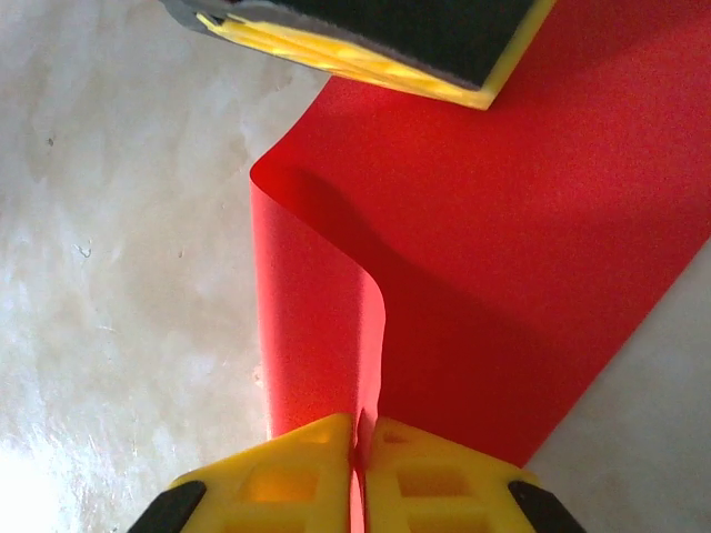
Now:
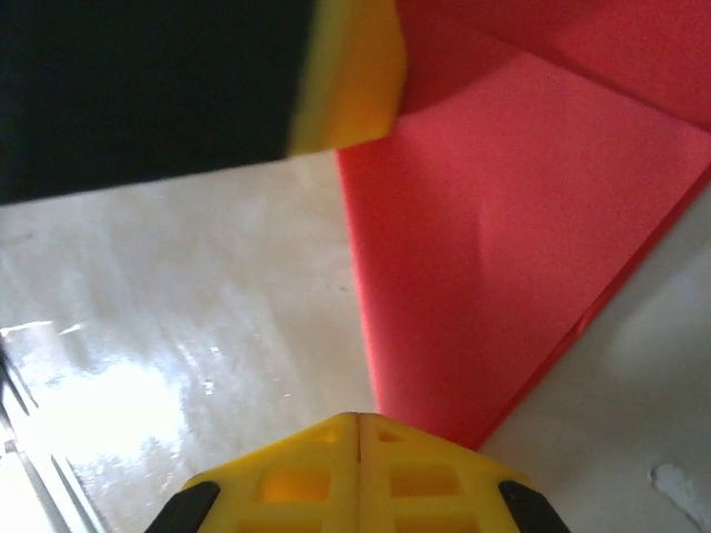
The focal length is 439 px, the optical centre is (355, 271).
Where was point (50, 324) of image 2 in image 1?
out of view
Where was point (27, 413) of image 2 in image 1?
out of view
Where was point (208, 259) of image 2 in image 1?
[144, 399]
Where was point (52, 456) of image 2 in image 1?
out of view
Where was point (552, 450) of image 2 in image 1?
out of view
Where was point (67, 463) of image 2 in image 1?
out of view
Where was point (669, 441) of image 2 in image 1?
out of view
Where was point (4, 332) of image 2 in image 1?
out of view
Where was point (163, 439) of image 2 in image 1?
out of view
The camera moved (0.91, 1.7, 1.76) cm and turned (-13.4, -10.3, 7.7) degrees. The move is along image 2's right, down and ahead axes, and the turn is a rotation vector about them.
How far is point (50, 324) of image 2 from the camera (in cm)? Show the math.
Match in image 1: out of view, so can't triangulate
Depth ≈ 21.4 cm
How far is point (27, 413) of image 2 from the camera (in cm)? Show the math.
Match in image 1: out of view, so can't triangulate
Depth ≈ 24.8 cm
